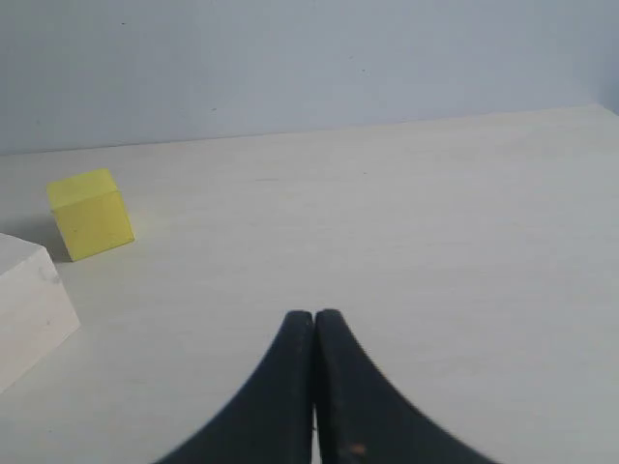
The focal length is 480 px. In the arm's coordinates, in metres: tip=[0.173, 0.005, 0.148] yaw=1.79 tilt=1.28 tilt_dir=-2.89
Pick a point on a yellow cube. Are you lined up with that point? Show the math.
Yellow cube: at (91, 214)
Spot straight below the gripper: below the picture
Error right in the picture: about -0.216 m
Error up in the picture: about 0.287 m
Picture right, in the arm's axes = (cos(yaw), sin(yaw)) = (cos(1.79), sin(1.79)) = (-0.217, 0.976)
Picture up, in the arm's axes = (-sin(yaw), cos(yaw)) = (-0.976, -0.217)
Move = error right * picture right + error up * picture up = -0.216 * (-0.217, 0.976) + 0.287 * (-0.976, -0.217) = (-0.233, -0.273) m
New position = tip + move = (0.173, 0.005) + (-0.233, -0.273) = (-0.060, -0.268) m
Distance to move = sqrt((-0.233)^2 + (-0.273)^2) = 0.359 m
Lined up (within 0.02 m)? 0.359 >= 0.02, so no
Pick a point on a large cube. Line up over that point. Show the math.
Large cube: at (29, 304)
Spot straight below the gripper: below the picture
Error right in the picture: about -0.211 m
Error up in the picture: about 0.162 m
Picture right, in the arm's axes = (cos(yaw), sin(yaw)) = (cos(1.79), sin(1.79)) = (-0.217, 0.976)
Picture up, in the arm's axes = (-sin(yaw), cos(yaw)) = (-0.976, -0.217)
Move = error right * picture right + error up * picture up = -0.211 * (-0.217, 0.976) + 0.162 * (-0.976, -0.217) = (-0.112, -0.241) m
New position = tip + move = (0.173, 0.005) + (-0.112, -0.241) = (0.061, -0.236) m
Distance to move = sqrt((-0.112)^2 + (-0.241)^2) = 0.266 m
Lined up before the move (within 0.02 m)? 0.266 >= 0.02, so no
